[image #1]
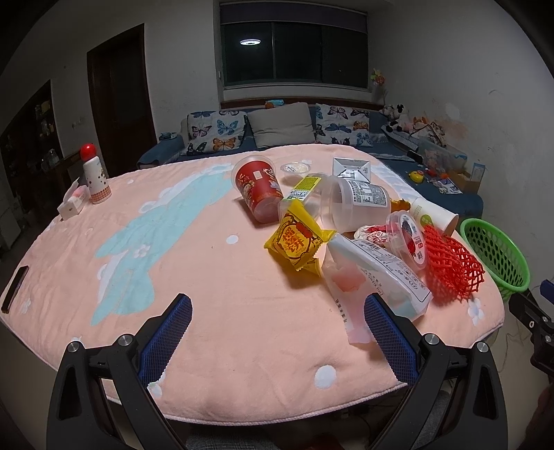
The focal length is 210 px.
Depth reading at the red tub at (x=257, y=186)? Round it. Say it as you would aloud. fourteen inches
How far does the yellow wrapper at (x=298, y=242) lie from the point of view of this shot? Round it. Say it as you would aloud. ten inches
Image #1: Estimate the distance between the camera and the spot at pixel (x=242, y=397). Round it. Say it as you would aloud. six inches
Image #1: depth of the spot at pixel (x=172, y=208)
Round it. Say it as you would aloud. seventeen inches
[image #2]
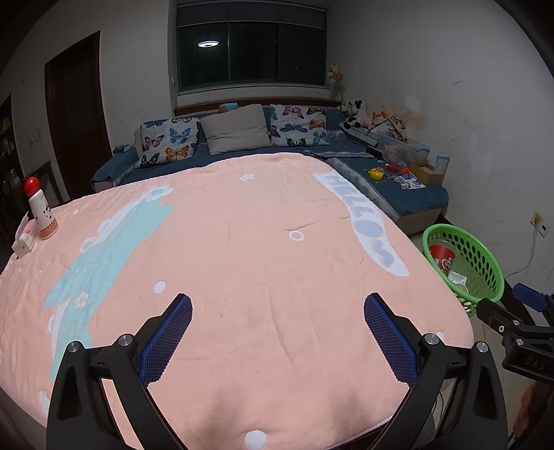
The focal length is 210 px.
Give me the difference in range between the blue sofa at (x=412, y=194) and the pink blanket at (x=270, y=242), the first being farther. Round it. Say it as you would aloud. thirty-three inches
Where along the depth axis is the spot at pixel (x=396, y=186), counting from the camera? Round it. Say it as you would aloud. forty-nine inches
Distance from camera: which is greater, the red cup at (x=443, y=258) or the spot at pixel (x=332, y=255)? the red cup at (x=443, y=258)
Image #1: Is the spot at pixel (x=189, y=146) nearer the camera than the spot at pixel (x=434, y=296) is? no
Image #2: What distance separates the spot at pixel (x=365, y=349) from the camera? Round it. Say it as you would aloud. eight inches
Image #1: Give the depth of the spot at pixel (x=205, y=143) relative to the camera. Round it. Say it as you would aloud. sixty-nine inches
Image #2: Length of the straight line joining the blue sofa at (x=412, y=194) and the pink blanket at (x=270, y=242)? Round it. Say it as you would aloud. fifty inches
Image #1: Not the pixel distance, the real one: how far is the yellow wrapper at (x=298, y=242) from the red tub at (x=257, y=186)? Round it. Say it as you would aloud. six inches
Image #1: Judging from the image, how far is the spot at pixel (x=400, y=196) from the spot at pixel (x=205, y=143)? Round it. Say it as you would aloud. seventy inches
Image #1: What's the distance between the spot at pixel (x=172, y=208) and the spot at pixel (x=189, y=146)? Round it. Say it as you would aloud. sixty-five inches
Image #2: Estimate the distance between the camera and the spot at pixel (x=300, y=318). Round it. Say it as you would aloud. nine inches
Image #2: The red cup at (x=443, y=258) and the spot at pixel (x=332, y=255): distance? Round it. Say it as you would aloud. twelve inches
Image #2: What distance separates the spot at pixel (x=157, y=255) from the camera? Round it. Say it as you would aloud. thirteen inches
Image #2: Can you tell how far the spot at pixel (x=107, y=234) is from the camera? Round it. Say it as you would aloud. fifteen inches
